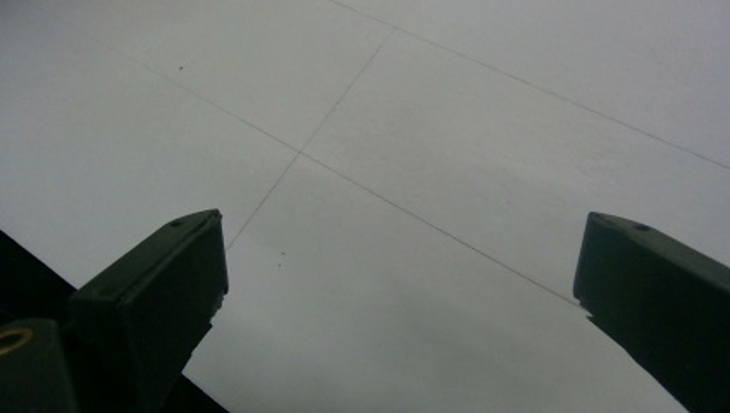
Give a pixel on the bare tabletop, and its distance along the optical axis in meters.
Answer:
[431, 129], 0.187 meters

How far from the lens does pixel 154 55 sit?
0.215m

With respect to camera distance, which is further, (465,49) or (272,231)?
(465,49)

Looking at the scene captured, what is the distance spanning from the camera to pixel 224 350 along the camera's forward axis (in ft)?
0.518

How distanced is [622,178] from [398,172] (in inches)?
4.09

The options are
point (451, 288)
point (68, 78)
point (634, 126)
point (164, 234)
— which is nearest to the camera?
point (164, 234)

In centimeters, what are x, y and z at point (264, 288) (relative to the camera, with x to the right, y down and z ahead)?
(-4.4, 3.6, 16.6)

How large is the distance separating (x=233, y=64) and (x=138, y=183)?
8.2 cm

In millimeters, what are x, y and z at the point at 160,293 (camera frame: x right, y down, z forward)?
(-35, 15, 65)

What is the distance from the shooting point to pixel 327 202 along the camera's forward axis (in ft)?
0.582

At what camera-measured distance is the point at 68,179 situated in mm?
190

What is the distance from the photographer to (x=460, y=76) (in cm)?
19.7

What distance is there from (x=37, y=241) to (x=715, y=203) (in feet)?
1.037

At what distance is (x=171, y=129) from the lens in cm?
19.7

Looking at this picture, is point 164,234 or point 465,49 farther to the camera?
point 465,49

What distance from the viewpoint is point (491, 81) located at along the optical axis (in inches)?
7.67

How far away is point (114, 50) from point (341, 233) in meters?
0.177

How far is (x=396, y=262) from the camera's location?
166 millimetres
